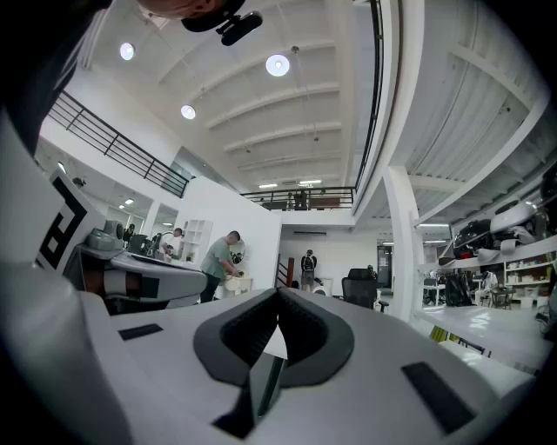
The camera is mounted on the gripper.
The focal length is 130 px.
Operator: Compute the depth of the point at (332, 257) in camera coordinates. Measure in meters. Digits only.
Robot: 4.48
Operator: Compute the depth of the point at (269, 132) in camera coordinates. Measure in meters. Digits only.
Robot: 5.16
Operator: Compute the depth of the point at (271, 117) in camera coordinates. Measure in meters. Digits only.
Robot: 4.49
Operator: Compute the depth of the point at (239, 143) in camera coordinates. Measure in meters. Digits only.
Robot: 5.70
Operator: Compute the depth of the point at (311, 190) in camera coordinates. Measure in meters. Digits only.
Robot: 4.49
